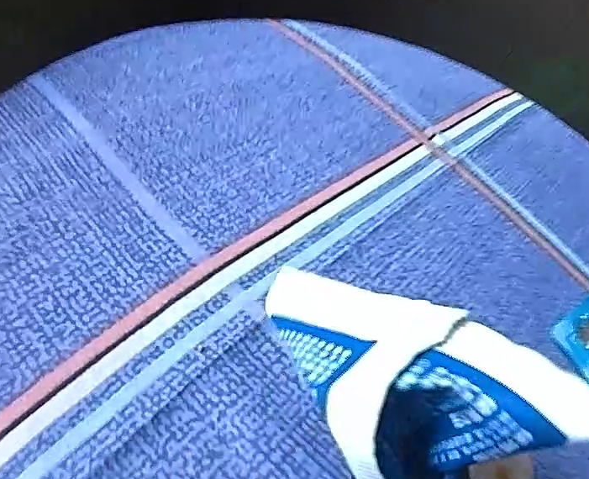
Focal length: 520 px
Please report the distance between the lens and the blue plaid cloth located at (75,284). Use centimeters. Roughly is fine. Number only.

16

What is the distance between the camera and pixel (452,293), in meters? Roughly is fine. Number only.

0.21

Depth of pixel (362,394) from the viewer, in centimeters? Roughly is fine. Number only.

10

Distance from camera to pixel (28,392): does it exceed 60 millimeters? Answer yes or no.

yes

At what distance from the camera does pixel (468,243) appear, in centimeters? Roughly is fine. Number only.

23

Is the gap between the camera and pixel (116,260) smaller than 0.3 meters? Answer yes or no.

yes

